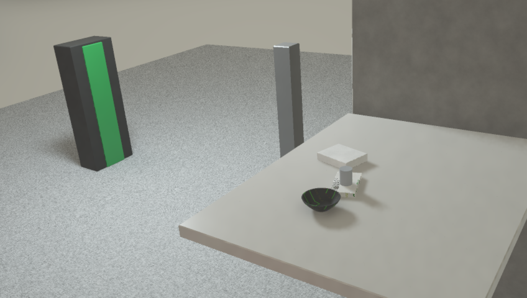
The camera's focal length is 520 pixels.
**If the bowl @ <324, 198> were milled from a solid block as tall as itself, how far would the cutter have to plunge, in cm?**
approx. 2 cm

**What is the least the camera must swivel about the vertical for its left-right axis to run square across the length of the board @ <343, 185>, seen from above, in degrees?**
approx. 20 deg

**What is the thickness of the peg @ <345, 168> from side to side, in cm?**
approx. 3 cm

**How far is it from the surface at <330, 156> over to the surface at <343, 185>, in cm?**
approx. 15 cm

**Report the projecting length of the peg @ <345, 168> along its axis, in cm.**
approx. 4 cm

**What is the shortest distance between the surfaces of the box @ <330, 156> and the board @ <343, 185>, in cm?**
approx. 3 cm

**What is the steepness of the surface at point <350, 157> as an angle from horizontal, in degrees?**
approx. 1 deg

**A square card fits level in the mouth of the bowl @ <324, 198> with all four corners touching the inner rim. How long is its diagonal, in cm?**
approx. 8 cm

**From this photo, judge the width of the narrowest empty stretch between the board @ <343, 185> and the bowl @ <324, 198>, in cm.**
approx. 2 cm

